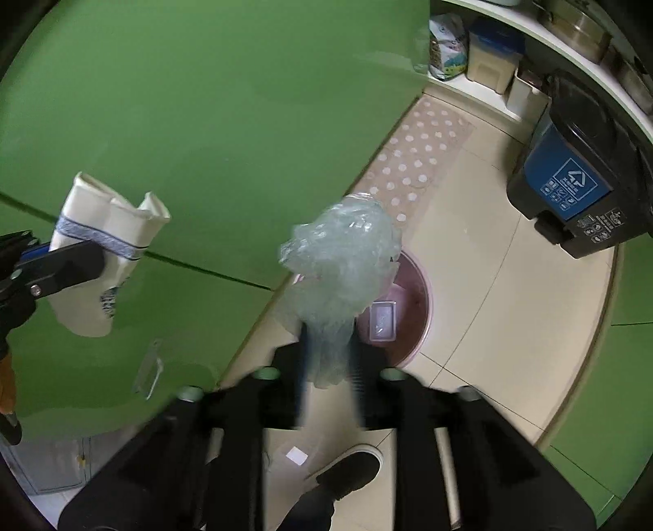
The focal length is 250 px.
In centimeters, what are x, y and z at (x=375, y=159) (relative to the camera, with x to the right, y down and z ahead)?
(14.6, -31.6, 69.5)

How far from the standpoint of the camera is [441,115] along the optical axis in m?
0.677

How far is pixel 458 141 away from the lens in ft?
2.129

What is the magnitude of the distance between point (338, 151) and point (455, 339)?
0.522m

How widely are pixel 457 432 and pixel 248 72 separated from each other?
332 mm

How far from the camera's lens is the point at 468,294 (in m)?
0.568

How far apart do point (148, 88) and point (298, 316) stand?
227mm

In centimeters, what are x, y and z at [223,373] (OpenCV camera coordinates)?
(-30.2, 32.1, 64.5)

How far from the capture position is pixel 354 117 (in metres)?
0.451

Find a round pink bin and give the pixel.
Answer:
[416, 302]

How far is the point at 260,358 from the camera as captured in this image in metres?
0.656

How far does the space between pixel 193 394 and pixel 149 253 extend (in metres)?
0.251

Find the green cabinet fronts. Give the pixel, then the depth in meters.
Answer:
[204, 123], 0.213 meters

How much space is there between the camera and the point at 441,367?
54.7 cm

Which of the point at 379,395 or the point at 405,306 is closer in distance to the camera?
the point at 379,395

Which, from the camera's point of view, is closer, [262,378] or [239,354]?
[262,378]

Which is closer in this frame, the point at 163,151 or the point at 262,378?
the point at 262,378

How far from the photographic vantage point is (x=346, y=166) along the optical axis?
55.5 centimetres

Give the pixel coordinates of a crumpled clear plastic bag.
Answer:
(343, 262)

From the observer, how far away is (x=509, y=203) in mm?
579
